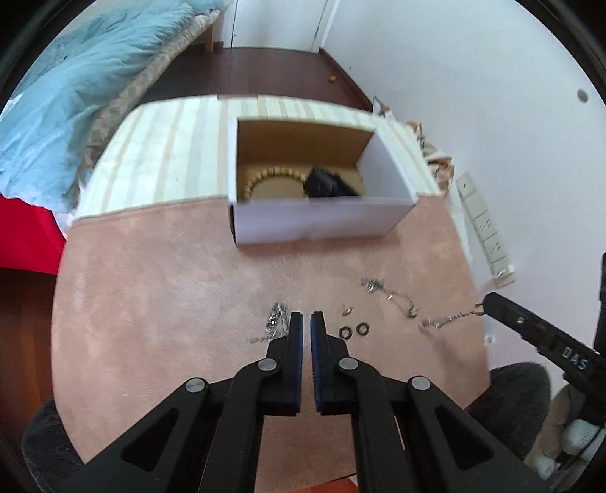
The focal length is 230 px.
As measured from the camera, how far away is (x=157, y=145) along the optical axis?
0.846 feet

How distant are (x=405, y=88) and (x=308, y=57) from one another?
51.80 inches

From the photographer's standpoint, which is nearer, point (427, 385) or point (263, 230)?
point (427, 385)

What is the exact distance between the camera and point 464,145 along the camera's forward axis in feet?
2.196

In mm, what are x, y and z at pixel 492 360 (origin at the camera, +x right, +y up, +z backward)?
(713, -389, -599)

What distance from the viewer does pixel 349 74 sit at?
4.408 feet

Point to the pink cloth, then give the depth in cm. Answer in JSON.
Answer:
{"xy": [171, 296], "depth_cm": 19.2}

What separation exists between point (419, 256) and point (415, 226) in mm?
47

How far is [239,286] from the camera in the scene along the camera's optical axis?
21.2cm

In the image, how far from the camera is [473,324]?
0.851ft

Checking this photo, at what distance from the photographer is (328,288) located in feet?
0.762

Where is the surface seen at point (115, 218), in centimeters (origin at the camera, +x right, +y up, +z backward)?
(-22.3, 4.6, -20.4)

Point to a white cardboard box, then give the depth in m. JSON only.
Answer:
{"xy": [322, 224], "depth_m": 0.222}

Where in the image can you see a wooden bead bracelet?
[264, 176]

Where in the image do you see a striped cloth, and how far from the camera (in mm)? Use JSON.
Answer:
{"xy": [167, 152], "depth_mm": 256}

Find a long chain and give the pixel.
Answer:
(394, 294)

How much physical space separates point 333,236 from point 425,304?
14.1 cm

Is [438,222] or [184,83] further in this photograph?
[184,83]

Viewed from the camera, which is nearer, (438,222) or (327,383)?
(327,383)

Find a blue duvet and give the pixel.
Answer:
(68, 95)

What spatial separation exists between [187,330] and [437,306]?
283 millimetres

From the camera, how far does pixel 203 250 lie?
218 millimetres

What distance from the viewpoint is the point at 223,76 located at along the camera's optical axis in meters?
1.149
